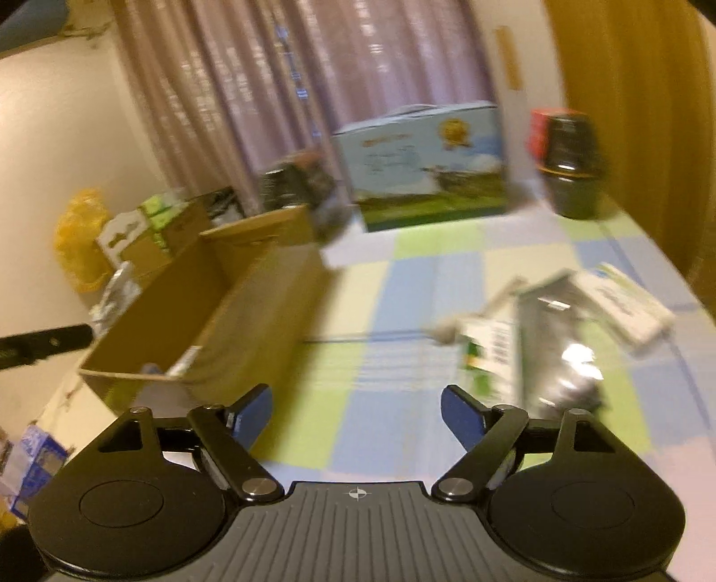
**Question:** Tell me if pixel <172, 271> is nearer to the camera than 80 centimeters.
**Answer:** Yep.

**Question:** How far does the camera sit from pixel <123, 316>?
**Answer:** 36.7 centimeters, roughly.

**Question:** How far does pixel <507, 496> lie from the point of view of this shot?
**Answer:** That's 5.1 centimeters.

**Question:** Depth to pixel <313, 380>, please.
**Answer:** It's 37.1 centimeters away.

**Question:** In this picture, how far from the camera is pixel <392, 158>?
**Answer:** Around 51.9 centimeters.

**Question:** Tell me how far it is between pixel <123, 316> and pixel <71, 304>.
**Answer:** approx 136.9 centimeters

